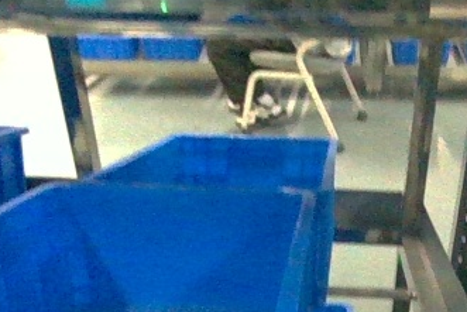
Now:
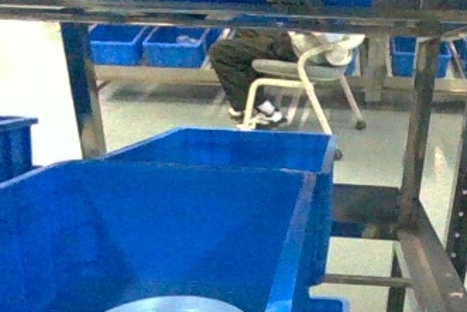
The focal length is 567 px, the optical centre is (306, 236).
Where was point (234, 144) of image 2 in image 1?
[231, 151]
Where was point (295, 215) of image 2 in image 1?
[293, 250]
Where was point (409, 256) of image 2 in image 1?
[414, 265]
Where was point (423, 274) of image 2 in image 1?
[429, 287]
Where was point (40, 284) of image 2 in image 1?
out of view
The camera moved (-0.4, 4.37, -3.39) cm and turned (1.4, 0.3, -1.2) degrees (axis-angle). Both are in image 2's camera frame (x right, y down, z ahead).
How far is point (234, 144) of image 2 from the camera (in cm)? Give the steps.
Same point in image 1: (231, 151)
Lens distortion: small
With the camera's turn undone = (231, 151) rotated by (-1.4, -0.3, 1.2) degrees = (230, 163)
Parallax in y = 163 − 144 = 19 px
Pixels from centre = 163 − 236 = -73 px
Depth = (focal length × move down − pixels from centre × move ahead) ÷ parallax = (567 × 4.37 − (-73) × (-3.39)) ÷ 19 = (2477.79 − 247.47) ÷ 19 = 2230.32 ÷ 19 = 117.4 cm
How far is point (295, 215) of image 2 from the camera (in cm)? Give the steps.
Same point in image 1: (293, 250)
Lens distortion: small
With the camera's turn undone = (293, 250) rotated by (-1.4, -0.3, 1.2) degrees = (290, 264)
Parallax in y = 264 − 215 = 49 px
Pixels from centre = 264 − 236 = 28 px
Depth = (focal length × move down − pixels from centre × move ahead) ÷ parallax = (567 × 4.37 − 28 × (-3.39)) ÷ 49 = (2477.79 − (-94.92)) ÷ 49 = 2572.71 ÷ 49 = 52.5 cm
